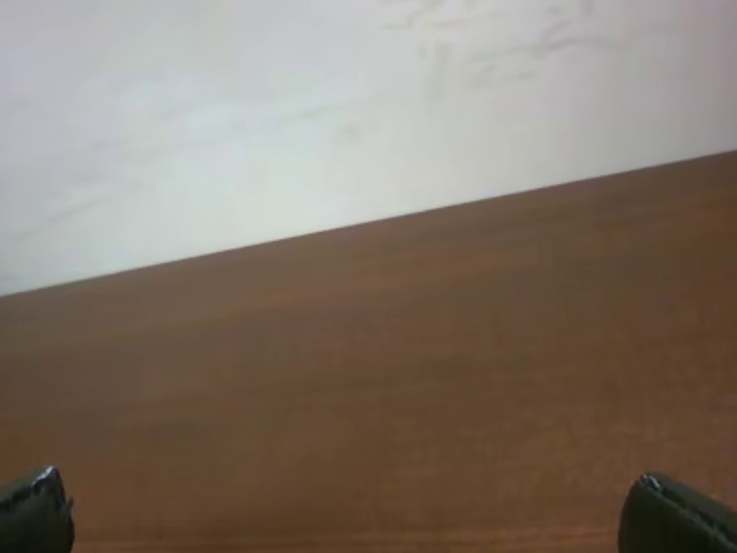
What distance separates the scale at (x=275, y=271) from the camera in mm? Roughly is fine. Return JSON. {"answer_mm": null}
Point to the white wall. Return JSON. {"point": [312, 104]}
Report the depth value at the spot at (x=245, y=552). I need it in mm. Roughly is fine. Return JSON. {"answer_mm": 304}
